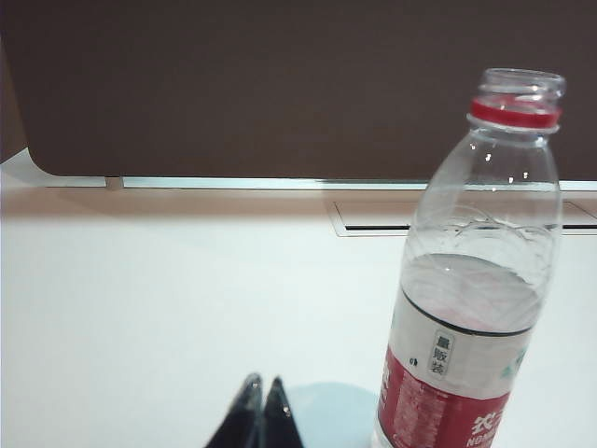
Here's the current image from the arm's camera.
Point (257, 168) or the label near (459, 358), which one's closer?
the label near (459, 358)
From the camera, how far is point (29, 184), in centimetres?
62.3 centimetres
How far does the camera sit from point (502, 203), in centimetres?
16.8 centimetres
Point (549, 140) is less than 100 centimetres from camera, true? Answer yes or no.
yes
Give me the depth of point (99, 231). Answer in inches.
19.9 inches
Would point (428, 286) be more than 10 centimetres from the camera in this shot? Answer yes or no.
yes
